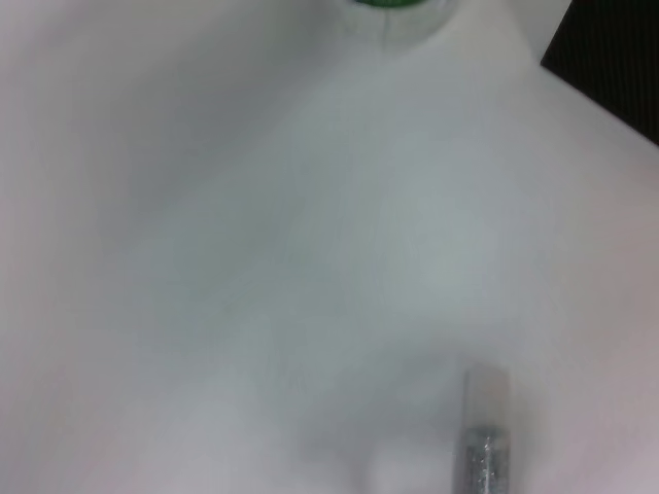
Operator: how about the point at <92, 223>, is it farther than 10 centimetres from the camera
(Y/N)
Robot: Y
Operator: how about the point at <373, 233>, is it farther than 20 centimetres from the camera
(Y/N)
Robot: Y
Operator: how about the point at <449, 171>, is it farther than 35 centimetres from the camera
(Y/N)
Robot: N
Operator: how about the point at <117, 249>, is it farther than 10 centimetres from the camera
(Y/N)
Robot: Y
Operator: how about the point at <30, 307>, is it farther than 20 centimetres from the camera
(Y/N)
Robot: Y
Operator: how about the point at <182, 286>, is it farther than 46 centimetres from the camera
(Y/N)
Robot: N
